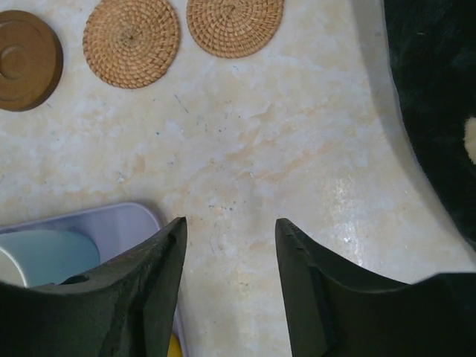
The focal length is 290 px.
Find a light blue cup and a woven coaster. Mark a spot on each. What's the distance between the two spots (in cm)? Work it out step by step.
Light blue cup: at (47, 256), depth ≈ 23.2 cm
Woven coaster: at (230, 29), depth ≈ 28.9 cm
Gap in the image plane ≈ 25.8 cm
Depth gap = 28.9 - 23.2 = 5.7 cm
Straight-line distance = sqrt(gap in the image plane^2 + depth gap^2) = sqrt(25.8^2 + 5.7^2) = 26.4 cm
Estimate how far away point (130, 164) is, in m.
0.306
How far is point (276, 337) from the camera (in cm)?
28.1
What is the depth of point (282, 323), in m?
0.281
